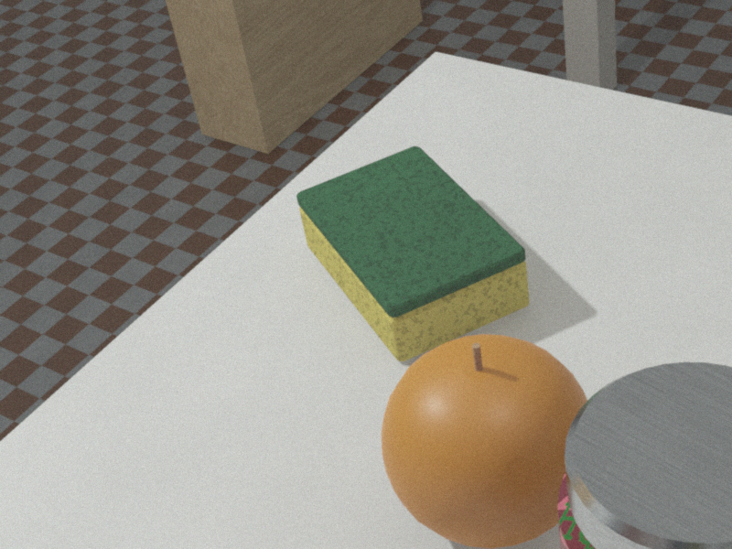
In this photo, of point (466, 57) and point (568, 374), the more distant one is point (466, 57).
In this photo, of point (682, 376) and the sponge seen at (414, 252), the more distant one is the sponge seen at (414, 252).
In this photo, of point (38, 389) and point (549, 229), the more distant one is point (38, 389).
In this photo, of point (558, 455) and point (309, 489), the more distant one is point (309, 489).
